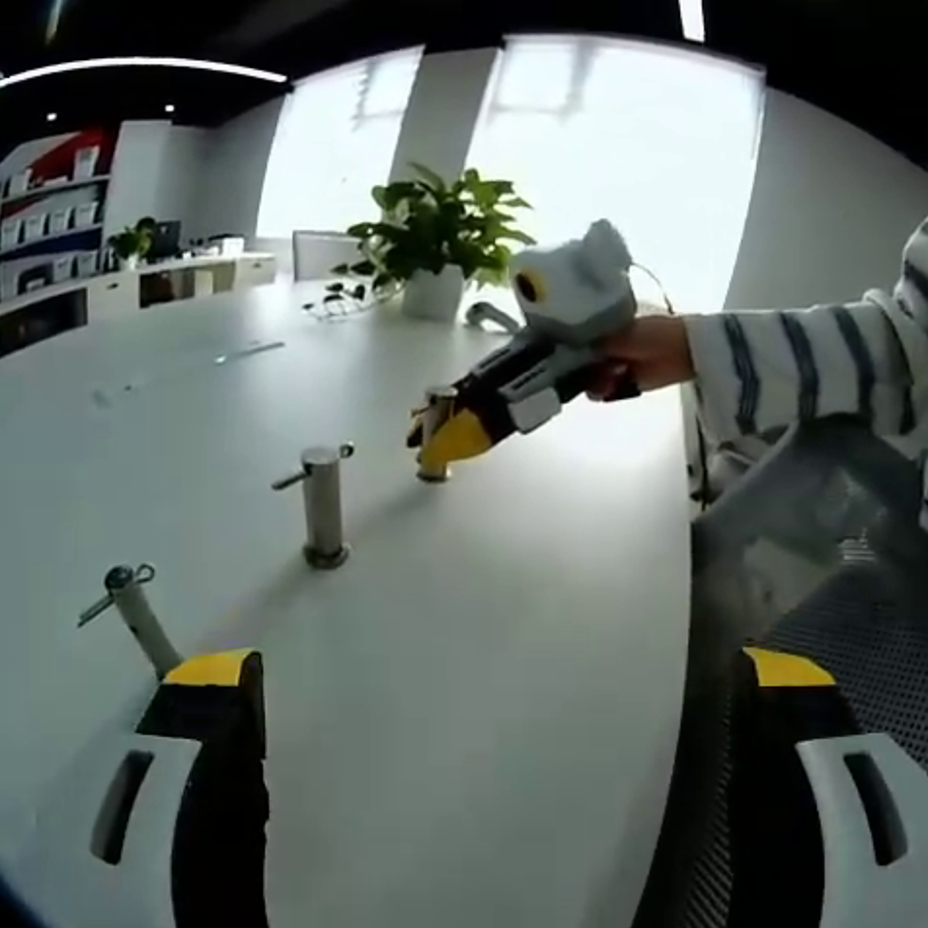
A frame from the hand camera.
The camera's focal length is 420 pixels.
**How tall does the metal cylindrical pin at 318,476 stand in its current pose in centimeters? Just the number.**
6.5

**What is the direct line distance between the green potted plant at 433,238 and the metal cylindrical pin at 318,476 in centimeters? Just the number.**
75.8

